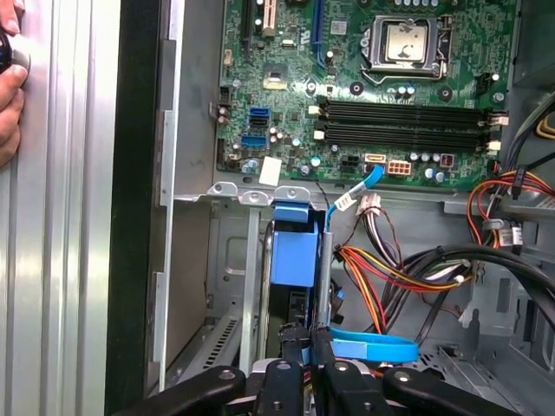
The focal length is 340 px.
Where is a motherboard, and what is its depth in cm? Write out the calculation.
Location: (338, 88)
Opposite edges: (220, 81), (506, 95)
Size in the image = √((506 − 220)² + (95 − 81)²) = 286 px
Real size ≈ 24.6 cm
Distance = focal length × real size ÷ size in the image = 340 × 24.6 ÷ 286 = 29.2 cm
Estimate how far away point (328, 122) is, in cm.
29.9
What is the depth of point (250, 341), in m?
0.178
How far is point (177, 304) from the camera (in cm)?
24.4
